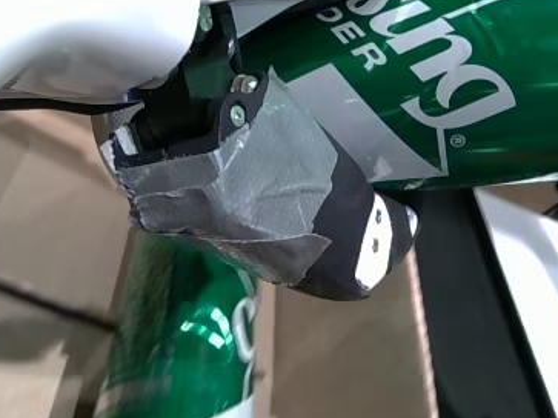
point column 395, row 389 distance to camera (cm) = 21.2
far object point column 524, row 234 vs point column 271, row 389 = point column 524, row 234
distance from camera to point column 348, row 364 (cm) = 23.9
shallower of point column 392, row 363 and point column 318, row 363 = point column 392, row 363
